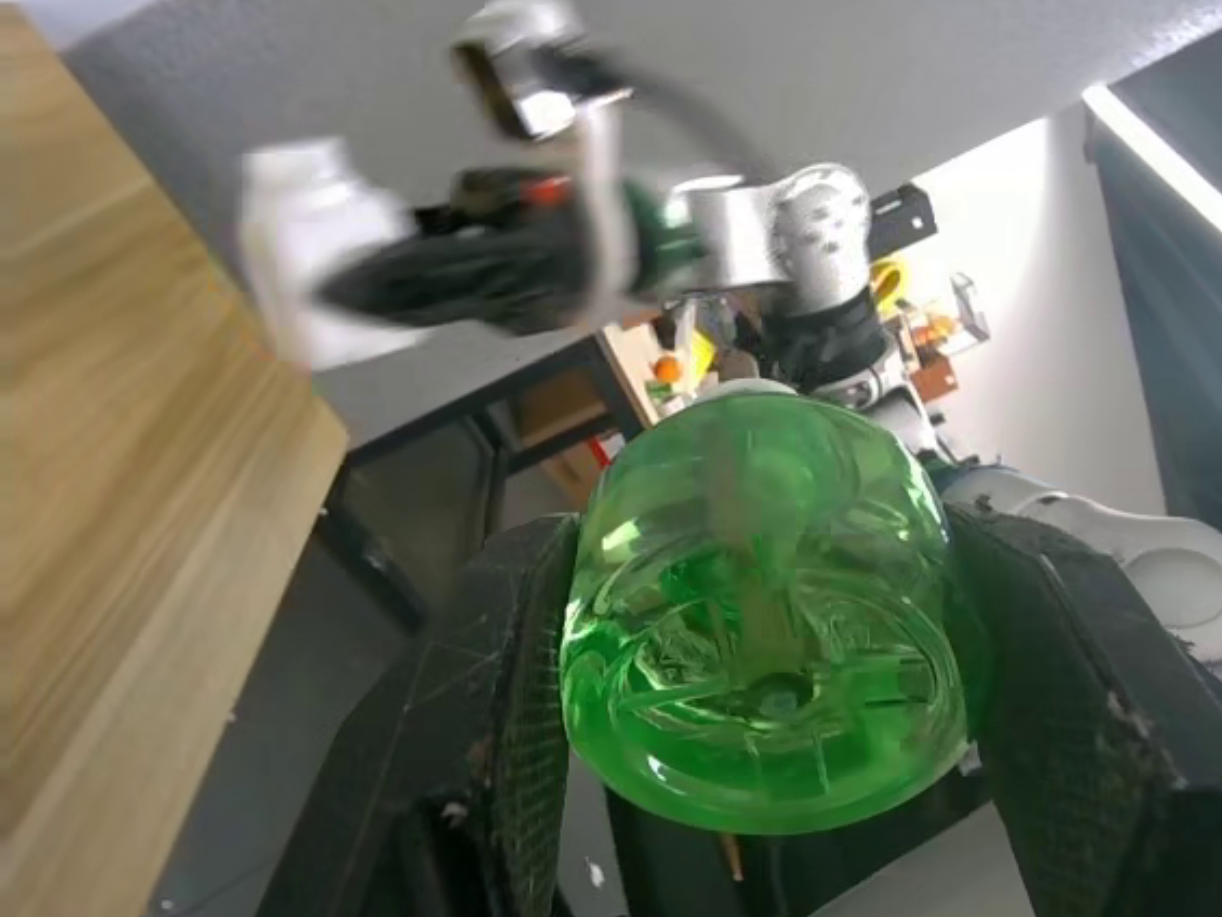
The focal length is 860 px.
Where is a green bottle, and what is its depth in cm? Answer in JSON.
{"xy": [762, 682], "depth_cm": 9.0}
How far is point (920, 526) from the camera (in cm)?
9.0
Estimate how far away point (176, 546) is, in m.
0.378
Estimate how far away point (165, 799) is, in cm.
31.5
